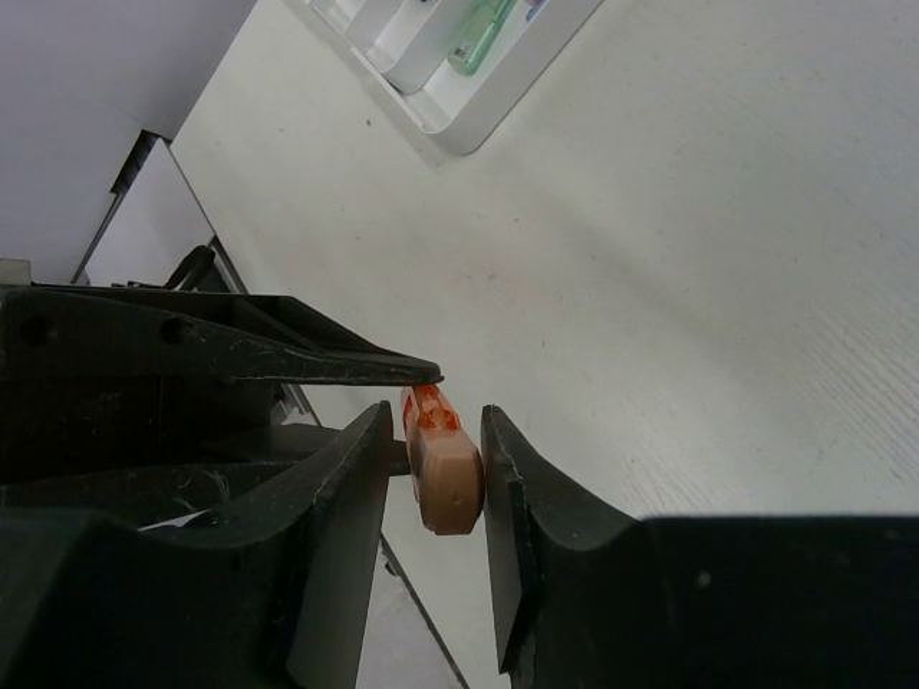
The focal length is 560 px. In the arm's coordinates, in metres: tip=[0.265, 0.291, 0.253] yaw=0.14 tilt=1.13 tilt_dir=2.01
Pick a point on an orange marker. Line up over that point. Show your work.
Orange marker: at (445, 460)
Spot straight below the gripper: (436, 415)
Error right in the picture ≈ 0.016 m
Error up in the picture ≈ -0.010 m
Picture right, in the arm's axes = (cos(yaw), sin(yaw)) = (cos(0.14), sin(0.14)) = (0.990, 0.140)
Picture up, in the arm's axes = (-sin(yaw), cos(yaw)) = (-0.140, 0.990)
Move = error right * picture right + error up * picture up = 0.016 * (0.990, 0.140) + (-0.010) * (-0.140, 0.990) = (0.017, -0.008) m
Target = tip + move = (0.265, 0.291) + (0.017, -0.008) = (0.282, 0.283) m
Length of the move = sqrt(0.017^2 + (-0.008)^2) = 0.019 m
Lined up before moving (within 0.02 m)? 0.019 < 0.02, so yes
